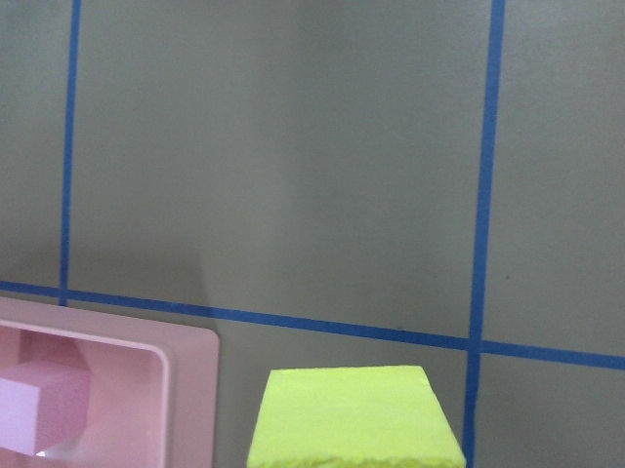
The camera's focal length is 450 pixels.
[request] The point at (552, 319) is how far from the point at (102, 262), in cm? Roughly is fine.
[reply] 41
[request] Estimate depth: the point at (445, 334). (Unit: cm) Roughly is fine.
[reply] 36
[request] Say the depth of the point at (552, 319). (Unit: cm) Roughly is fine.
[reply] 34
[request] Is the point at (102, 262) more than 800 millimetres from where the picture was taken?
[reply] no
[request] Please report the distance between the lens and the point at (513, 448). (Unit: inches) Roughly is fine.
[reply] 14
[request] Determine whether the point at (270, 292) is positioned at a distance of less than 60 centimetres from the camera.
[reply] yes
